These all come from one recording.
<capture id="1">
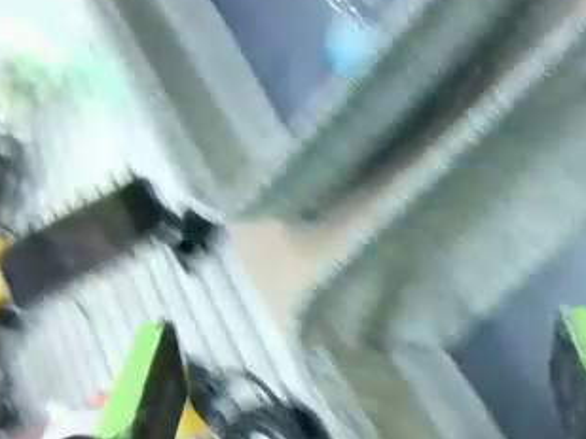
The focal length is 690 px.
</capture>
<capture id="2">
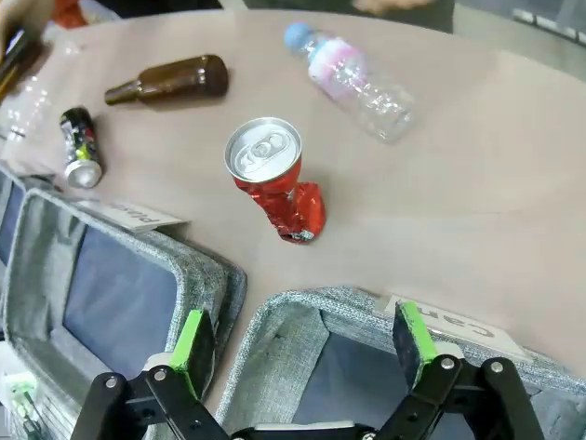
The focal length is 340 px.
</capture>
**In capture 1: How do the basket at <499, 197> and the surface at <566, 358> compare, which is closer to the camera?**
surface at <566, 358>

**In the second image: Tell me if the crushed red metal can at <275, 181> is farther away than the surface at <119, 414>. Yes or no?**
yes

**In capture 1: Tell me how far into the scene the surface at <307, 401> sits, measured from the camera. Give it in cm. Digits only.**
57

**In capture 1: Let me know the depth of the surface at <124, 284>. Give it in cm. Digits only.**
73

